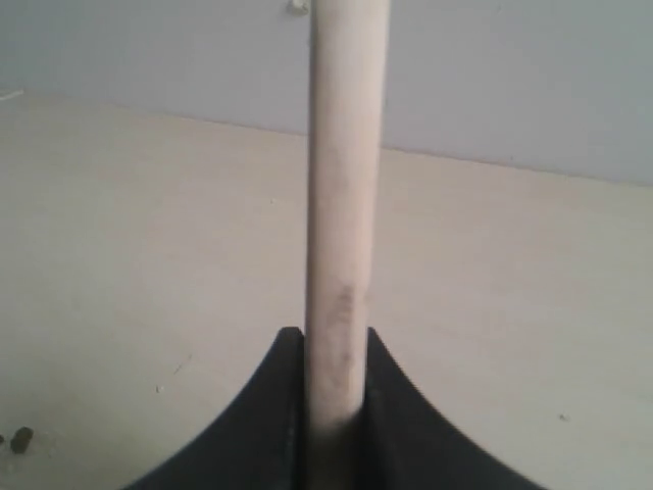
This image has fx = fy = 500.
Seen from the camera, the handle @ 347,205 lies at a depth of 7 centimeters.
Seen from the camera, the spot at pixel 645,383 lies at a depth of 24 centimeters.
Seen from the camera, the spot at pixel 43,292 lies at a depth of 35 centimeters.
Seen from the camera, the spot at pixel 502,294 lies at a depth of 30 centimeters.
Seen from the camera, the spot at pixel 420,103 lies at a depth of 44 centimeters.
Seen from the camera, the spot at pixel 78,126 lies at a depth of 61 centimeters.
